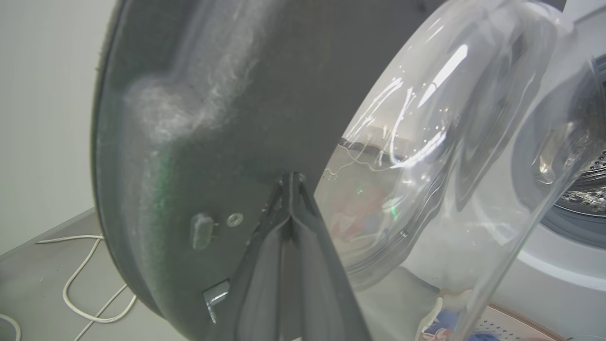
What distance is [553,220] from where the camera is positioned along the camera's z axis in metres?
0.39

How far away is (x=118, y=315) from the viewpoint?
20.63 inches

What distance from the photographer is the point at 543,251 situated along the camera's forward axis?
415 mm

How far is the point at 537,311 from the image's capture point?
1.491 ft

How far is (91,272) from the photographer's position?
1.941ft

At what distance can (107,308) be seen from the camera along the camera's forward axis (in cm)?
53.5

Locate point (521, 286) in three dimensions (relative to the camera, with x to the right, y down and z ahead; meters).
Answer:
(0.459, 0.251, 0.452)

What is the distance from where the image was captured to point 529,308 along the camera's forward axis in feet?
1.52

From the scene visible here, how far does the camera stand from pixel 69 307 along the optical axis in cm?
52.3

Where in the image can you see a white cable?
(66, 289)

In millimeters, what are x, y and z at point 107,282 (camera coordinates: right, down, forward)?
(-498, 304, 580)
